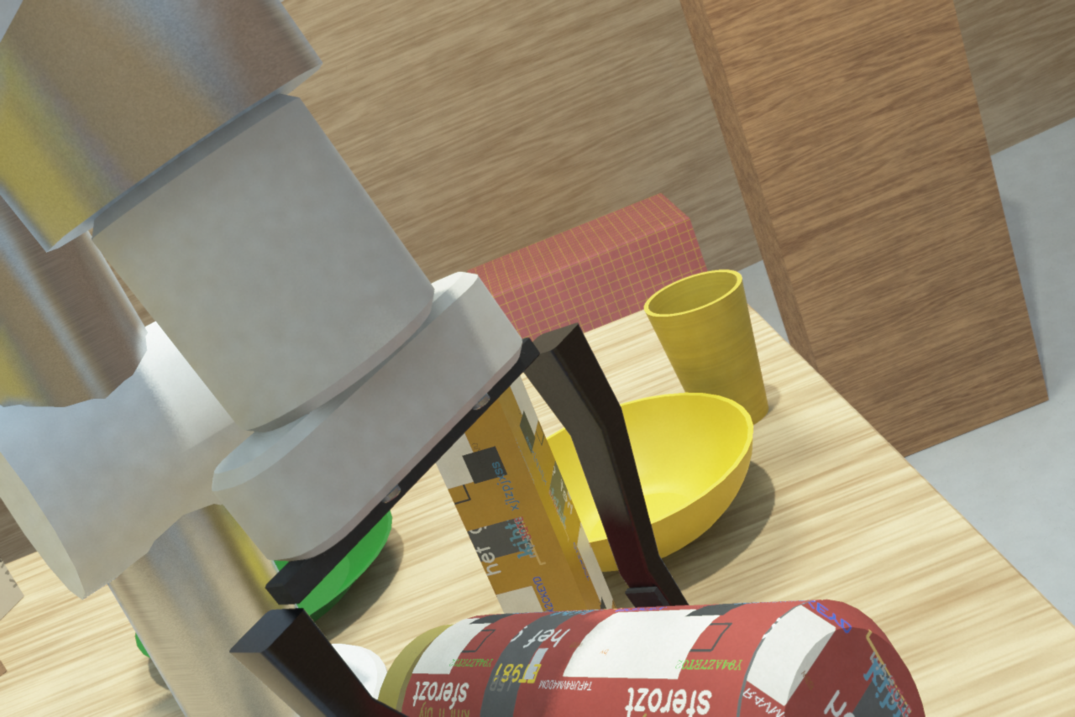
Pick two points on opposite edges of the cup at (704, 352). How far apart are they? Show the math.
Real size ~ 5.7 cm
Edge pixels: (669, 360), (755, 342)
Size in pixels = sqrt((755 - 669)**2 + (360 - 342)**2) = 88 px
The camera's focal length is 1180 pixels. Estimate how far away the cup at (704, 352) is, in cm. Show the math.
Depth = focal length * real size / size in pixels = 1180 * 5.7 / 88 = 76.4 cm
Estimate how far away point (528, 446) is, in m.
0.541
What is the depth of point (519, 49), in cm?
342.0
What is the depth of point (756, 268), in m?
3.740
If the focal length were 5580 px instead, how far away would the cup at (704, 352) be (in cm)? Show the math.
Depth = focal length * real size / size in pixels = 5580 * 5.7 / 88 = 361.4 cm
